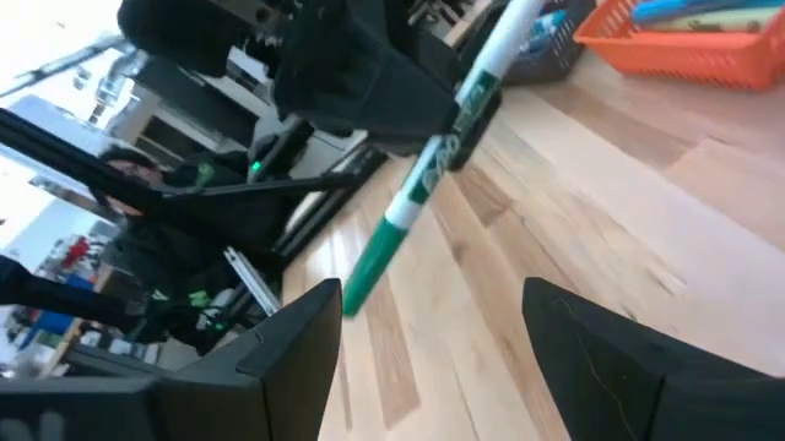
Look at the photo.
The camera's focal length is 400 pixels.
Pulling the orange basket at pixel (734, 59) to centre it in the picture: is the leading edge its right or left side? left
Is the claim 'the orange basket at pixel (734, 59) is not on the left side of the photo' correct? yes
